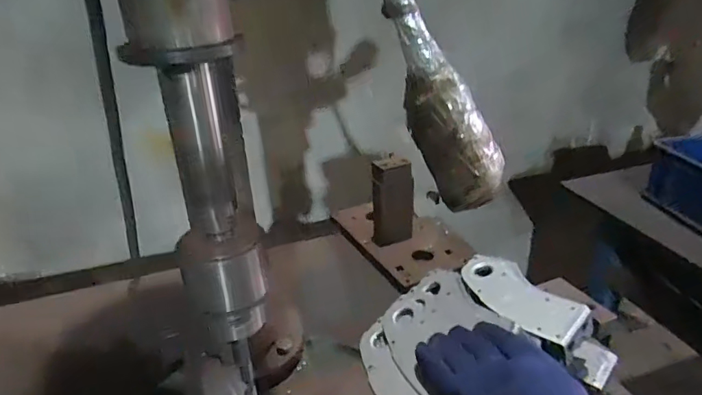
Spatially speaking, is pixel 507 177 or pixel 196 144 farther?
pixel 507 177

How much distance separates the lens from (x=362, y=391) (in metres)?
0.552

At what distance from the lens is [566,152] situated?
1.590m

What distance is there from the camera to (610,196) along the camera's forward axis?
105.6 centimetres

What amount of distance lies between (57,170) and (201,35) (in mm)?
1157

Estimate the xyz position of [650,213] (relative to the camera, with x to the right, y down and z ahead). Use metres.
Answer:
(0.611, 0.033, 1.007)

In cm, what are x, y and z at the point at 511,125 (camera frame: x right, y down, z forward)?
(52.2, -23.5, 159.9)

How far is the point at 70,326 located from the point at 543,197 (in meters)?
1.434

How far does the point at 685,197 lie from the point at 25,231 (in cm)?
148.2

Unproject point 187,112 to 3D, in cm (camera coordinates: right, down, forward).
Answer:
(-8.4, -4.3, 25.3)

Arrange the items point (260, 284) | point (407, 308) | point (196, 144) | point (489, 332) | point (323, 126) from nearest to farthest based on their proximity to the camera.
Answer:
1. point (196, 144)
2. point (260, 284)
3. point (489, 332)
4. point (407, 308)
5. point (323, 126)

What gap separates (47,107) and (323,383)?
982 mm

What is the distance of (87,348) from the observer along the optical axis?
701 mm

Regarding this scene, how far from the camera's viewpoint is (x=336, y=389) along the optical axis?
55.9 cm

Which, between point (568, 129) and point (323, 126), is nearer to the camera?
point (323, 126)

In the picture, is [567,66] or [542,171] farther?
[542,171]

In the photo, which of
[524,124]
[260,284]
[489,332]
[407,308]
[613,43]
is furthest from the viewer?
[524,124]

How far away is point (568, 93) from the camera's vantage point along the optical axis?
1517mm

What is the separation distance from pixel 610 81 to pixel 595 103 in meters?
0.073

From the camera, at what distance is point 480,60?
153.9 cm

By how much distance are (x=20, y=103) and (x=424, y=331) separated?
105.8cm

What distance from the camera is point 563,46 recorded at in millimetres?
1448

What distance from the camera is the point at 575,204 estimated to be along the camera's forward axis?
1.159 metres
